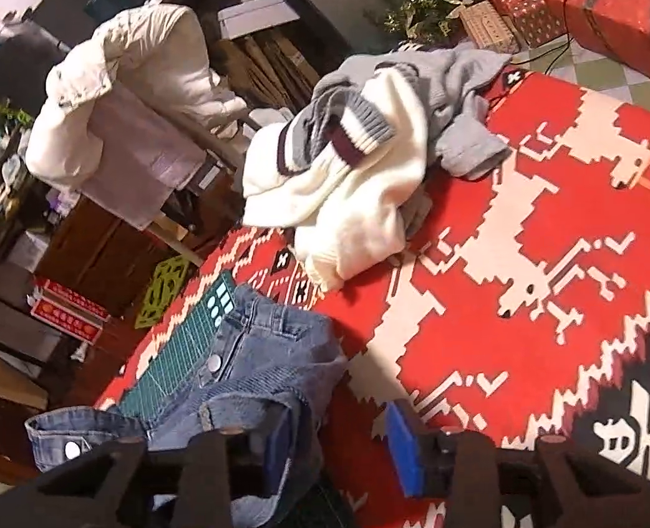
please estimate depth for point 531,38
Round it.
approximately 1.1 m
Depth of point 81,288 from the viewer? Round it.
approximately 1.9 m
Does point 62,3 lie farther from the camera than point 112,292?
no
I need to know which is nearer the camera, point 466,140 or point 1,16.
point 466,140
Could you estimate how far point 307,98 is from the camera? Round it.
approximately 1.8 m
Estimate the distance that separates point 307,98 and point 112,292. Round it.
approximately 1.2 m
